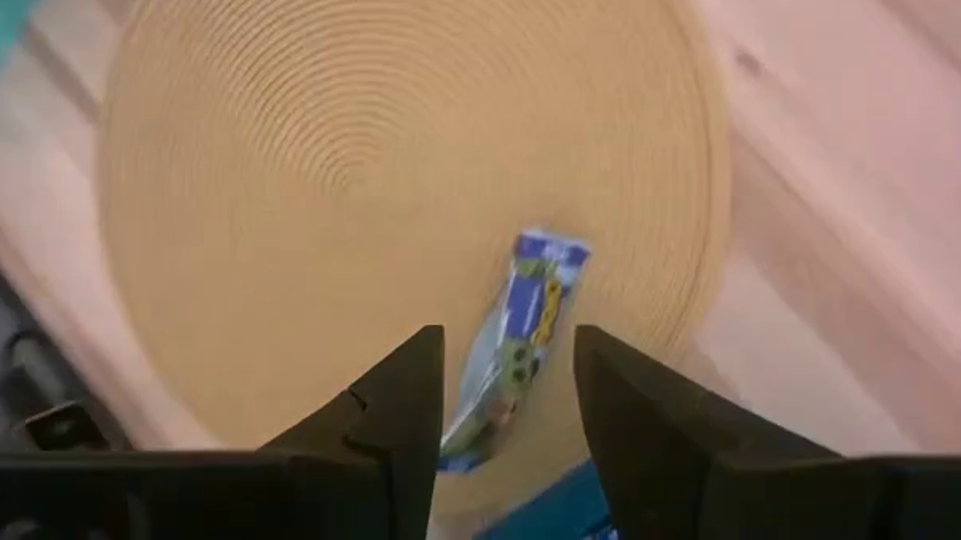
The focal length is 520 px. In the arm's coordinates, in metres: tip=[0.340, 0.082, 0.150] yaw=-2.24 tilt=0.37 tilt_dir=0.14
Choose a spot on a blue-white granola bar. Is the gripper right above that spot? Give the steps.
Blue-white granola bar: at (526, 320)
Where the gripper would land: (565, 265)
Offset right in the image ≈ -0.016 m
Offset up in the image ≈ -0.024 m
Image right, in the arm's axes = (cos(yaw), sin(yaw)) = (cos(-2.24), sin(-2.24)) = (-0.620, -0.784)
Image up, in the arm's axes = (-sin(yaw), cos(yaw)) = (0.784, -0.620)
Move = offset right × image right + offset up × image up = -0.016 × (-0.620, -0.784) + (-0.024) × (0.784, -0.620) = (-0.009, 0.027) m
New position = tip + move = (0.340, 0.082) + (-0.009, 0.027) = (0.331, 0.109) m
Distance to move = √((-0.009)² + 0.027²) = 0.028 m
Lined up (within 0.02 m)? 0.028 ≥ 0.02, so no
